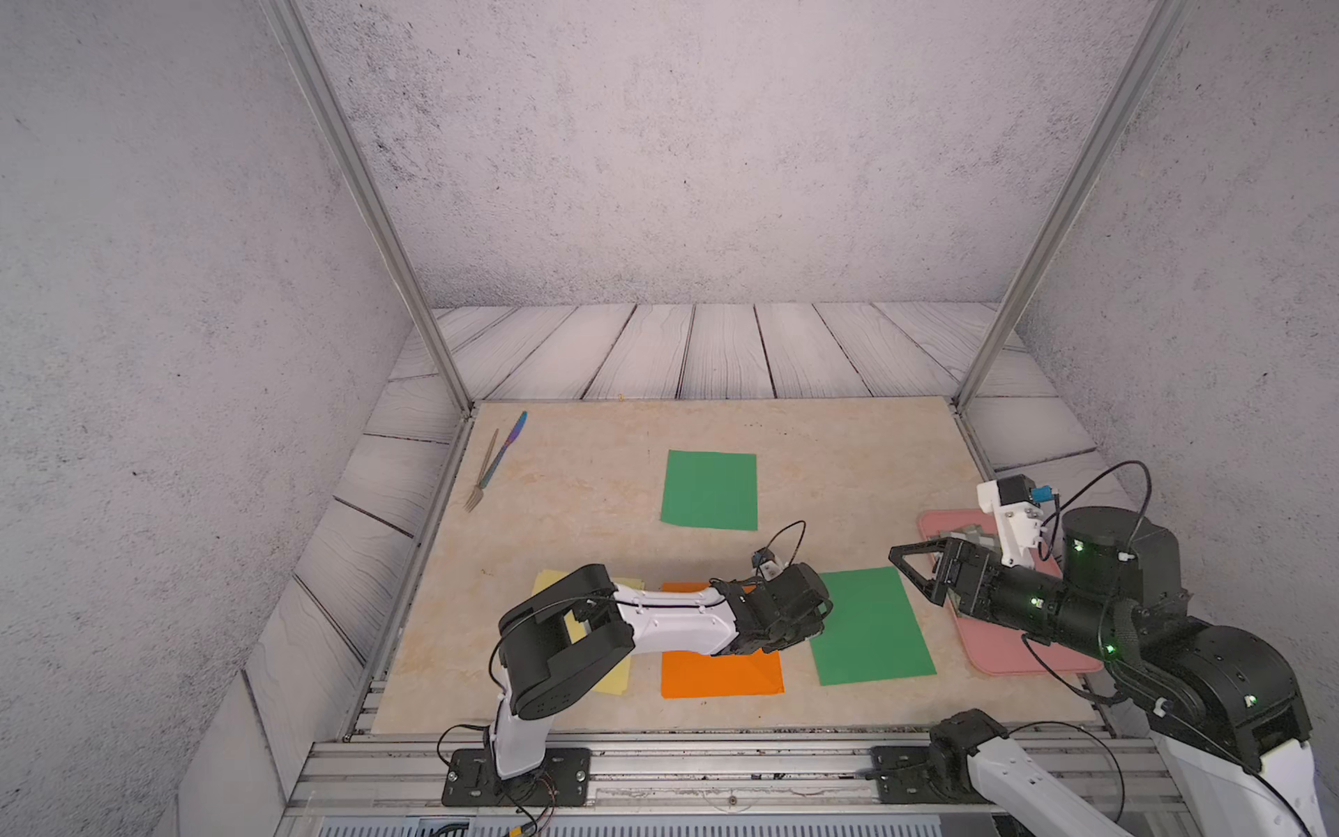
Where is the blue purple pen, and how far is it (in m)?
(520, 422), 1.210 m
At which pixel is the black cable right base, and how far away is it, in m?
(1121, 812), 0.717 m
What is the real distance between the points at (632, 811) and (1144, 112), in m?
1.242
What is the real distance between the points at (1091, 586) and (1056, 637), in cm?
6.7
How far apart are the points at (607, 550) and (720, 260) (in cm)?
59.3
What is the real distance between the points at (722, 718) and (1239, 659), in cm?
61.1
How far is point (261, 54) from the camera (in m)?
0.694
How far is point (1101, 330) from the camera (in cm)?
86.3
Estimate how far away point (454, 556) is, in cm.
98.6
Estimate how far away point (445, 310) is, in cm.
108.6
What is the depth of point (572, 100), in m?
0.805
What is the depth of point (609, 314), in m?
1.103
